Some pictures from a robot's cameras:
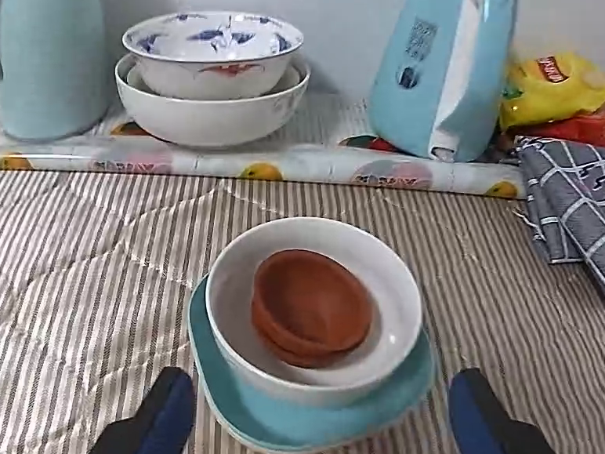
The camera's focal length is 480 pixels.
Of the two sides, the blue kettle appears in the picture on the right.
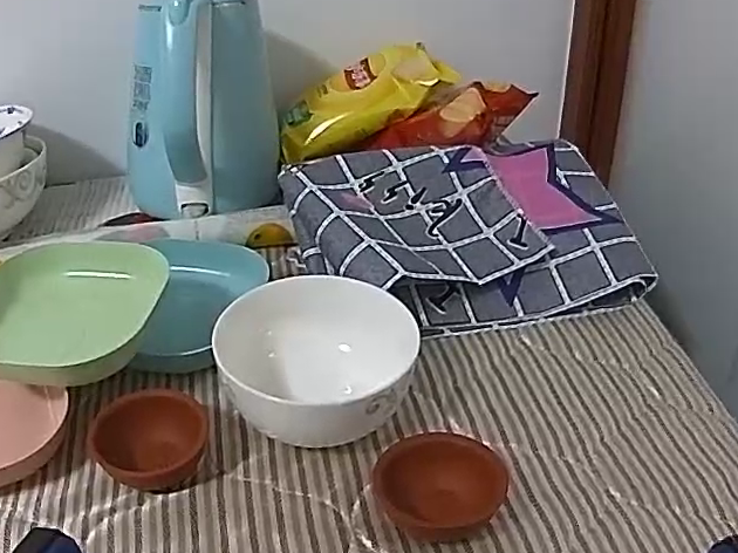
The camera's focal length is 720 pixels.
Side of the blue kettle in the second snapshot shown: left.
